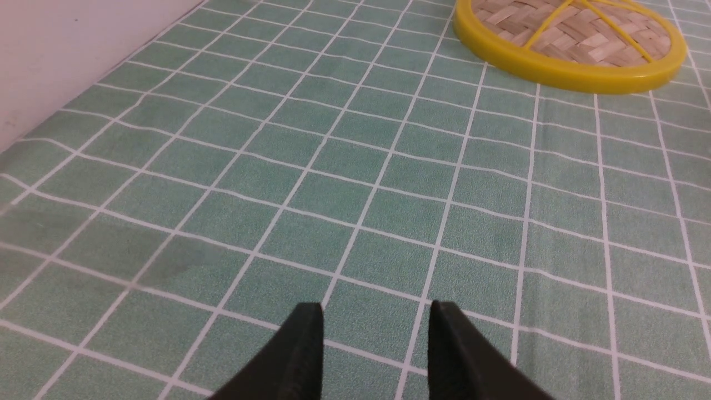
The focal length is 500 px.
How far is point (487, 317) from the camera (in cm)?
26.5
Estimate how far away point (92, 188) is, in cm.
31.9
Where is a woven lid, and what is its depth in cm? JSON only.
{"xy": [596, 32], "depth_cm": 46.9}
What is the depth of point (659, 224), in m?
0.32
